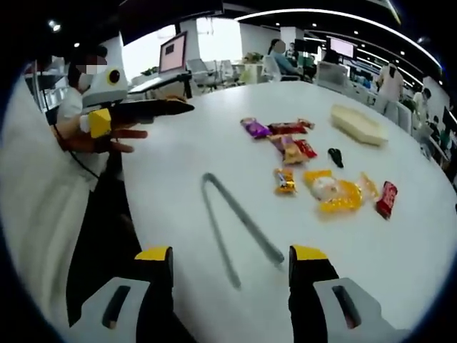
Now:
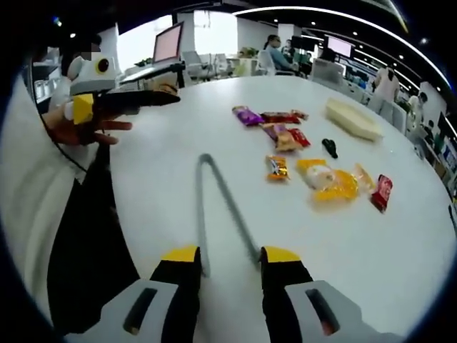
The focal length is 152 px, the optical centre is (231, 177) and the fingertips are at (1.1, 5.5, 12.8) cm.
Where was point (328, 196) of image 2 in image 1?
[333, 207]
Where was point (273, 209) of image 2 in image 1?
[282, 221]
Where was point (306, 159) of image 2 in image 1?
[312, 171]
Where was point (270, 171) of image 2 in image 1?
[278, 184]
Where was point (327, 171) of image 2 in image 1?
[332, 183]
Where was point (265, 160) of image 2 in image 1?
[274, 173]
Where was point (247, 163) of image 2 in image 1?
[256, 177]
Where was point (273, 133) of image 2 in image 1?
[281, 146]
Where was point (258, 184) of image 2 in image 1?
[268, 197]
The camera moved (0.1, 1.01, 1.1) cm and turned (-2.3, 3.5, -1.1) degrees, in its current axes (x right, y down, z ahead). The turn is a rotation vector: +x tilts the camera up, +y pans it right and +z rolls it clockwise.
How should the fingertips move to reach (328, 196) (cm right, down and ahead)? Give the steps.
Match in image 1: (333, 207)
Lens distortion: too large to triangulate
Depth by eye: about 13.6 cm
Right of the camera: about 10.3 cm
Down from the camera: about 2.0 cm
From the fingertips = (right, down, depth) - fingertips = (10.3, 2.0, 13.6) - (1.1, 5.5, 12.8) = (9.2, -3.5, 0.8) cm
Is that point where the fingertips would close? no
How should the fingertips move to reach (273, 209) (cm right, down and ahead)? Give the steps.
Match in image 1: (282, 221)
Lens distortion: small
With the camera's turn undone = (282, 221) rotated by (2.3, -3.5, 1.1) degrees = (271, 215)
Parallax in y = 215 - 209 = 6 px, too small to triangulate
Depth by eye: about 14.9 cm
Right of the camera: about 4.4 cm
Down from the camera: about 3.2 cm
From the fingertips = (right, down, depth) - fingertips = (4.4, 3.2, 14.9) - (1.1, 5.5, 12.8) = (3.3, -2.3, 2.1) cm
Is that point where the fingertips would close? no
